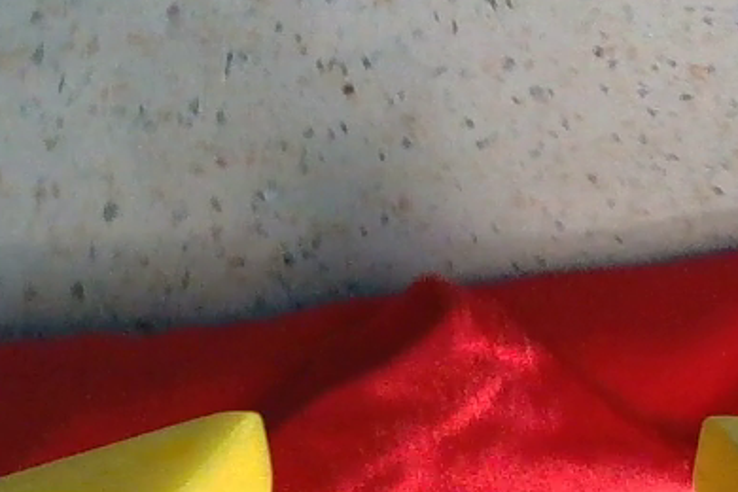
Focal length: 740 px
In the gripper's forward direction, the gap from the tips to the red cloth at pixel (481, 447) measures 3.6 centimeters.
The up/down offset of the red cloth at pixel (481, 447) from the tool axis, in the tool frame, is 3.8 centimeters down.
